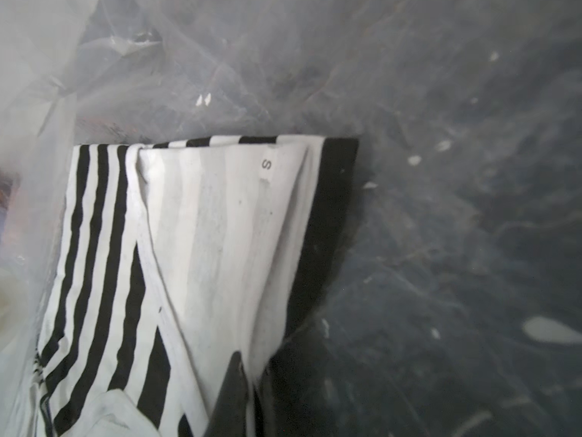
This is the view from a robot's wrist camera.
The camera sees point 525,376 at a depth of 64 mm.
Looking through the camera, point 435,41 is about 79 mm away.
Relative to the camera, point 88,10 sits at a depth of 269 mm.
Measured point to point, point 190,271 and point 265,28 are 107 mm apart.
